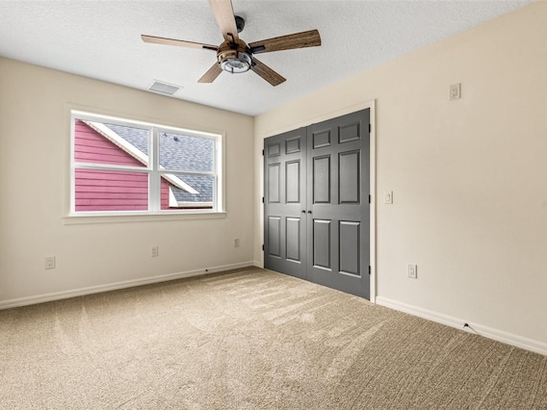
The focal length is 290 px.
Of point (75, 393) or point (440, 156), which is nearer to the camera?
point (75, 393)

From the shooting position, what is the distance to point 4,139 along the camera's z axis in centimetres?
275

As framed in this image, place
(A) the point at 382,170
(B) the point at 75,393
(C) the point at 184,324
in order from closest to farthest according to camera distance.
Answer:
(B) the point at 75,393
(C) the point at 184,324
(A) the point at 382,170

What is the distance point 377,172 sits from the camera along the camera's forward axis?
2998 millimetres

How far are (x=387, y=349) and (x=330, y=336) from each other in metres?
0.41

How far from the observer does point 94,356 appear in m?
1.93

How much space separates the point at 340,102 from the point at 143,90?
7.93ft

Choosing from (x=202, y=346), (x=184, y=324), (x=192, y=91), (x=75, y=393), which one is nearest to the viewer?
(x=75, y=393)

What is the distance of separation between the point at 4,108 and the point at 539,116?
4.51 metres

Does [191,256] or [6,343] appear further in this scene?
[191,256]

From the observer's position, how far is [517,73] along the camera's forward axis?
7.01 ft

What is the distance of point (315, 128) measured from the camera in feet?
11.9

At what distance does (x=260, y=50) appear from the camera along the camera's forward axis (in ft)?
6.92

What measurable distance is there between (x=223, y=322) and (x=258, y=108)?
3018 millimetres

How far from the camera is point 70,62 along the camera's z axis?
2.84 meters

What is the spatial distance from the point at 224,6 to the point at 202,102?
247cm

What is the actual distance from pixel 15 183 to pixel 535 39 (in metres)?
4.53

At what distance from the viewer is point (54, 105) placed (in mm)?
3014

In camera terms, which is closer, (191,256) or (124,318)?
(124,318)

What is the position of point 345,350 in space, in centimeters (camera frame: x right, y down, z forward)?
(50, 102, 203)

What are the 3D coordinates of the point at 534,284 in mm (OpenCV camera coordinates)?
(1833, 557, 2068)

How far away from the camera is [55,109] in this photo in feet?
9.90

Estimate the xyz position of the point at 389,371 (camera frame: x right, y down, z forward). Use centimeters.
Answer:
(71, 102, 179)
